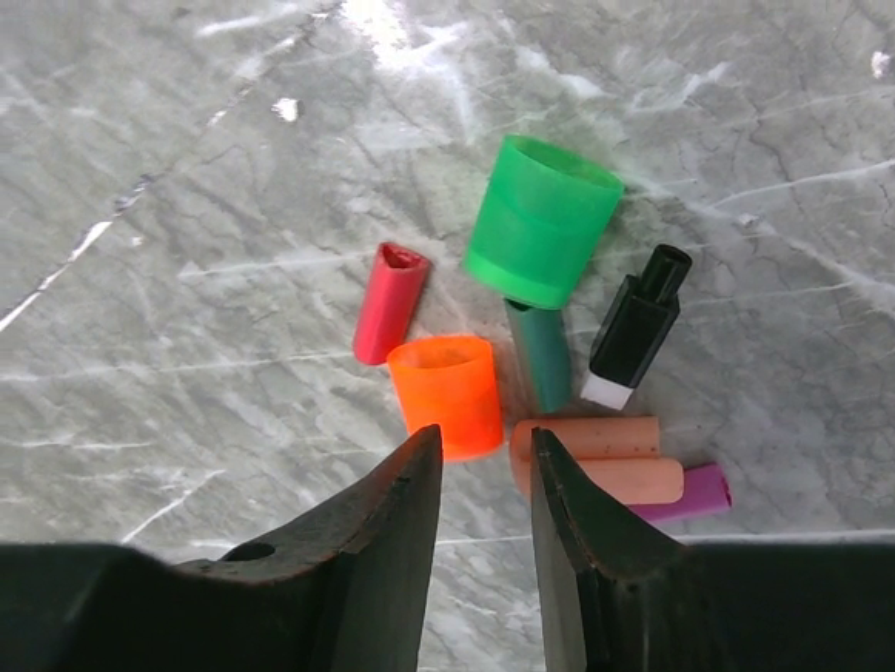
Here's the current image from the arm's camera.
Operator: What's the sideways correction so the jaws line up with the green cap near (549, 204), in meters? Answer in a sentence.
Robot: That's 0.014 meters to the right.
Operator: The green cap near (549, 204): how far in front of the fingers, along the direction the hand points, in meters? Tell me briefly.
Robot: Around 0.023 meters to go.
